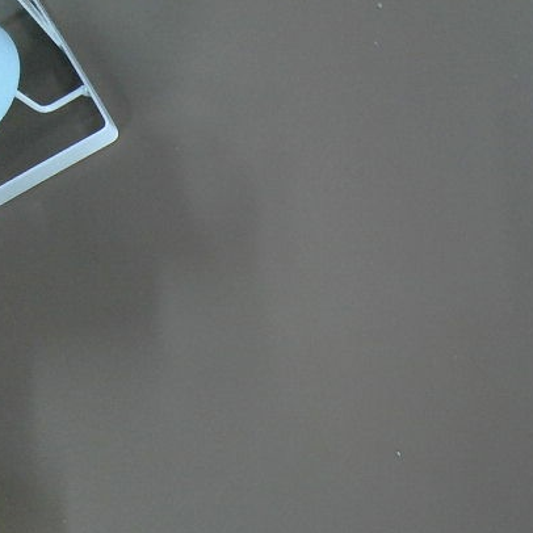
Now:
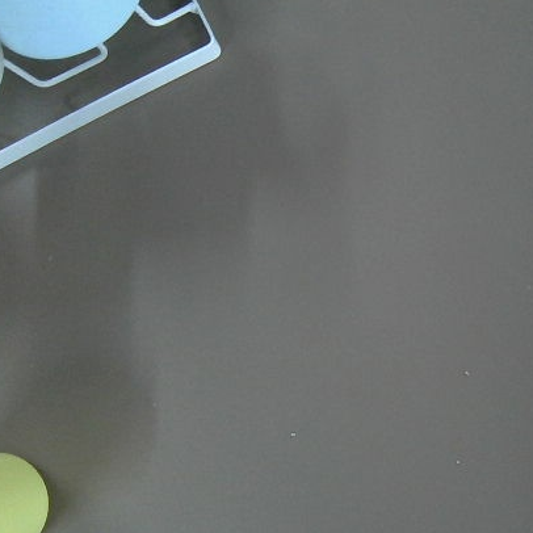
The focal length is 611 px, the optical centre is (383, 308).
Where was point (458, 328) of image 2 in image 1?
[389, 405]
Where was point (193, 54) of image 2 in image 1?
[88, 139]
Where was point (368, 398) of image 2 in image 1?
[299, 489]
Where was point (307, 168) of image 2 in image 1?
[218, 250]
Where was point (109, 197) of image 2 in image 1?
[3, 297]
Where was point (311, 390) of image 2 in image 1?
[238, 487]
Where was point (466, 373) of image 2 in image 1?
[401, 452]
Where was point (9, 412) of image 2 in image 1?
out of view
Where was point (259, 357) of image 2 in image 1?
[178, 457]
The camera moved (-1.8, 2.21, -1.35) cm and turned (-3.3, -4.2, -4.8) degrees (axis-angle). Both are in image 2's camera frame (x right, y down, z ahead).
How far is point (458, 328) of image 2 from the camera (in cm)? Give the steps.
Same point in image 1: (389, 405)
Lens distortion: small
Without the rotation = (389, 405) rotated by (3.3, 4.2, 4.8) degrees = (427, 371)
Shift in y = 371 - 328 = 43 px
Pixels from centre = 371 - 308 = 63 px
Depth = (focal length × move down - pixels from centre × move ahead) / shift = (611 × 2.21 - 63 × (-1.35)) / 43 = (1350.31 - (-85.05)) / 43 = 1435.36 / 43 = 33.4 cm
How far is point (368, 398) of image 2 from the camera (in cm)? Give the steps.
Same point in image 1: (299, 489)
Lens distortion: small
Without the rotation = (299, 489) rotated by (3.3, 4.2, 4.8) degrees = (332, 444)
Shift in y = 444 - 398 = 46 px
Pixels from centre = 444 - 308 = 136 px
Depth = (focal length × move down - pixels from centre × move ahead) / shift = (611 × 2.21 - 136 × (-1.35)) / 46 = (1350.31 - (-183.6)) / 46 = 1533.91 / 46 = 33.3 cm
